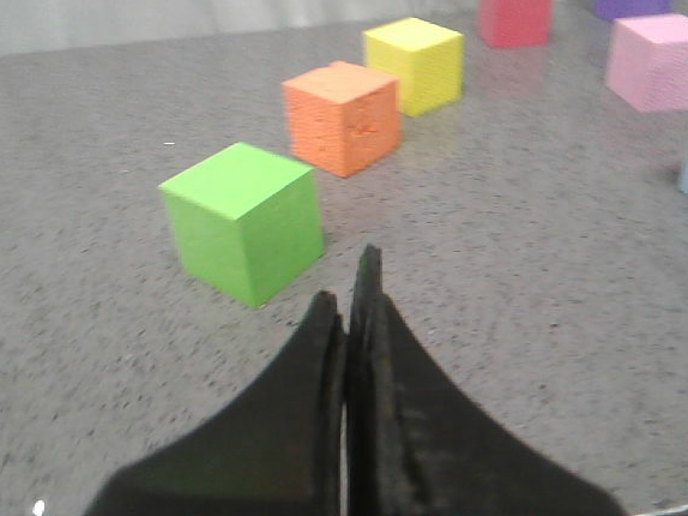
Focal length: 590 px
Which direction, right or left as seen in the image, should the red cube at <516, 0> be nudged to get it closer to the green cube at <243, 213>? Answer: left
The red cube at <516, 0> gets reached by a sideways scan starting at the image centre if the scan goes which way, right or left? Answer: right
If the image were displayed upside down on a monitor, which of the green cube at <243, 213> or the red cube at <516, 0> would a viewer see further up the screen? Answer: the green cube
